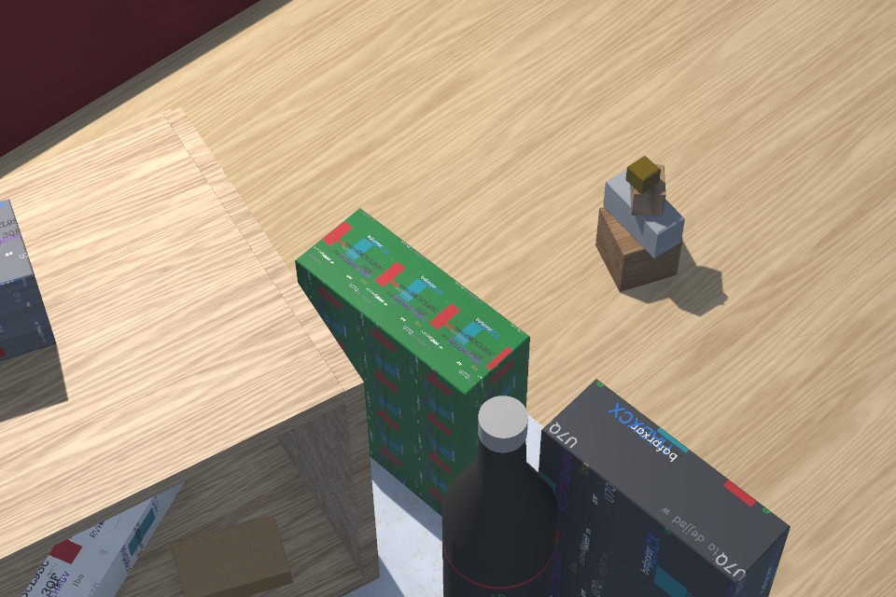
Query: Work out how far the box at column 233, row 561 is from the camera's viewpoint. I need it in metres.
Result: 1.31m
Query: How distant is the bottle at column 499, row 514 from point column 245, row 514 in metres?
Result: 0.30m
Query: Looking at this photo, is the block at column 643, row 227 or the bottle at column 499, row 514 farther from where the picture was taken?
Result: the block
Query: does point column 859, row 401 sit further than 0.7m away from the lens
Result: yes
